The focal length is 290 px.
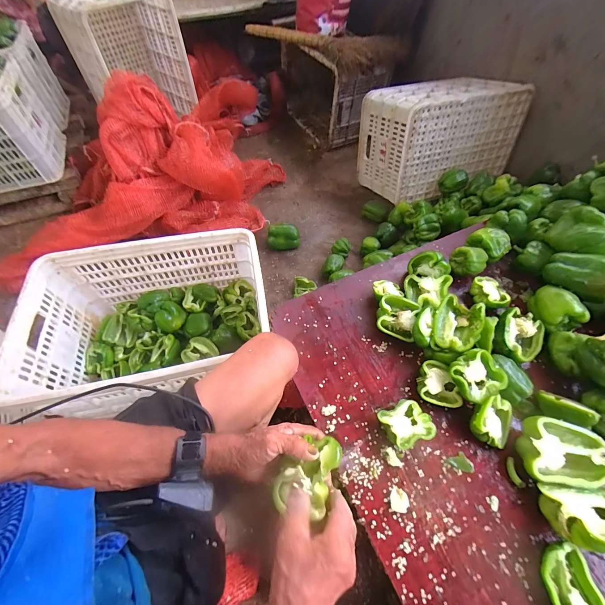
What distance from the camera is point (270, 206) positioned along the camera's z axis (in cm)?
159.5

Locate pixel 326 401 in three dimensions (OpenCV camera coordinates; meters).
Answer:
(0.043, 0.179, 0.529)

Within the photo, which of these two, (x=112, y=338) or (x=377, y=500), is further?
(x=112, y=338)

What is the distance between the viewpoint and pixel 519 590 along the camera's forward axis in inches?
16.77

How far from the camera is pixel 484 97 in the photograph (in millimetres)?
964

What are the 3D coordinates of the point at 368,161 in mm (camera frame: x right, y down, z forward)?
(311, -674, 1354)

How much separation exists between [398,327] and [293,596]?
43.4 centimetres

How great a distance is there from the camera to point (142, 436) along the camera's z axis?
366 millimetres

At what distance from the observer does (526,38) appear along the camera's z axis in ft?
3.188

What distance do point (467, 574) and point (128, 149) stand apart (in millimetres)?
1735

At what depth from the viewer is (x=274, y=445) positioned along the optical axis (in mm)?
372

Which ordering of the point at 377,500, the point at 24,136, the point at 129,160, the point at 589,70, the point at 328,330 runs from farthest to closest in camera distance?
the point at 129,160 > the point at 24,136 > the point at 589,70 > the point at 328,330 > the point at 377,500

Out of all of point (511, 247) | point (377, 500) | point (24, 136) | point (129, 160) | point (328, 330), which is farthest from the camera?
point (129, 160)

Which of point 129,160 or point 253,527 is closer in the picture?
point 253,527

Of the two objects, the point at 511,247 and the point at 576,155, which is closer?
the point at 511,247

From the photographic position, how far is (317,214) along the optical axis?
1.402 metres

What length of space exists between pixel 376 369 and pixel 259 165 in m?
1.612

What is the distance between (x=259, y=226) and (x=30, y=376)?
3.021 feet

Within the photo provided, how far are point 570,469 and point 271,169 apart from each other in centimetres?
182.2

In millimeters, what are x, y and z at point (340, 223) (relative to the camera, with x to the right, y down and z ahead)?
(173, -367, 1321)

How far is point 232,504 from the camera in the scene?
59.4cm

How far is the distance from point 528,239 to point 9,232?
188.2 cm

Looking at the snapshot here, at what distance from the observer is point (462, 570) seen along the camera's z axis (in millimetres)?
437
